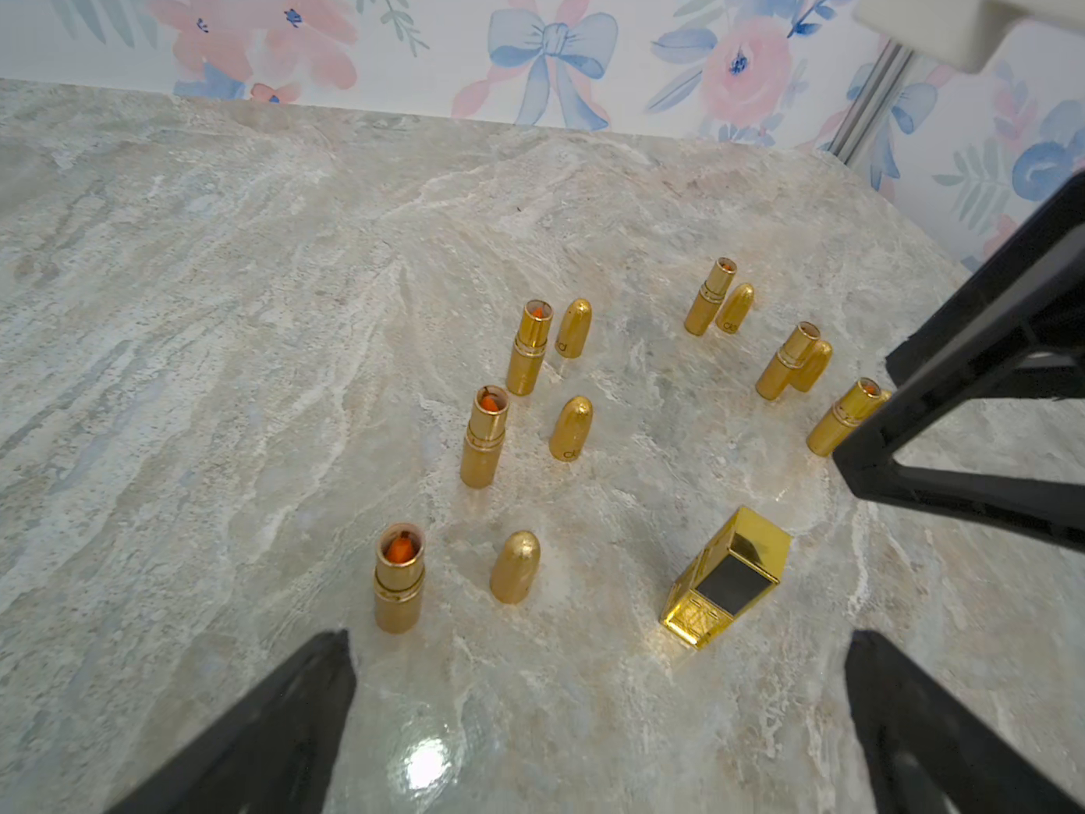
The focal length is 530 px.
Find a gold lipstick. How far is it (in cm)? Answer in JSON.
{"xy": [712, 292], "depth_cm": 39.1}
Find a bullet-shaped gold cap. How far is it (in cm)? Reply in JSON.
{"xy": [514, 571], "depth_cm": 22.7}
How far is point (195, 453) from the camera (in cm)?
24.7
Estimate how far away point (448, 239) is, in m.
0.405
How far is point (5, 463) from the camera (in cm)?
22.2
